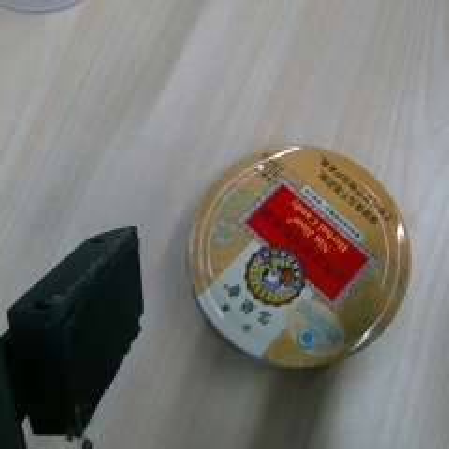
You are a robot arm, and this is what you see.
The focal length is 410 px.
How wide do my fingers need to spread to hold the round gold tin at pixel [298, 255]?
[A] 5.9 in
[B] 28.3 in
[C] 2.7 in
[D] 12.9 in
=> C
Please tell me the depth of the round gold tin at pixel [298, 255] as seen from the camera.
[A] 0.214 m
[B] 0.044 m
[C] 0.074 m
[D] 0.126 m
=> D
